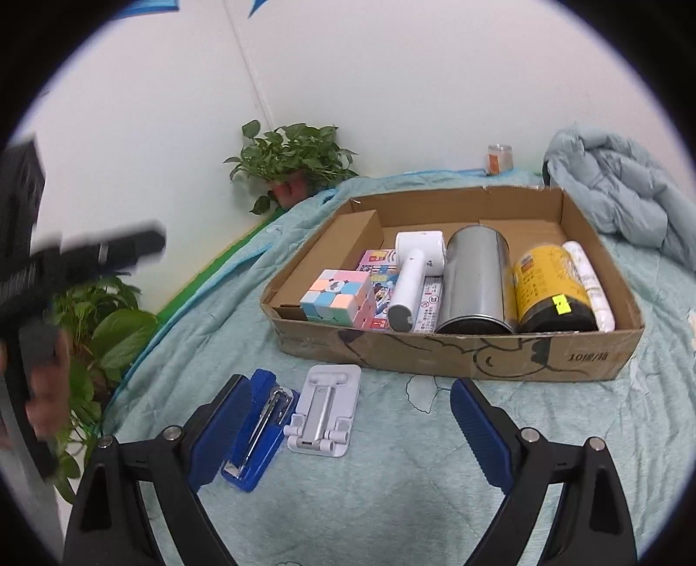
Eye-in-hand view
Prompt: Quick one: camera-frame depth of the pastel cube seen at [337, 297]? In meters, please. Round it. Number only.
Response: 0.25

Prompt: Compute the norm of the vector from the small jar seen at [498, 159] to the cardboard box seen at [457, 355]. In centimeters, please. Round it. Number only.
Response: 78

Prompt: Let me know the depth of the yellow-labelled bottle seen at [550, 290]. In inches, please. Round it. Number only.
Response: 7

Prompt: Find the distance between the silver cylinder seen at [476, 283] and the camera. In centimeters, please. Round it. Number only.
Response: 23

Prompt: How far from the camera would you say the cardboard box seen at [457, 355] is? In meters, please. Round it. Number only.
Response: 0.22

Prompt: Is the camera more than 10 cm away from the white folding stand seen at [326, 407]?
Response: yes

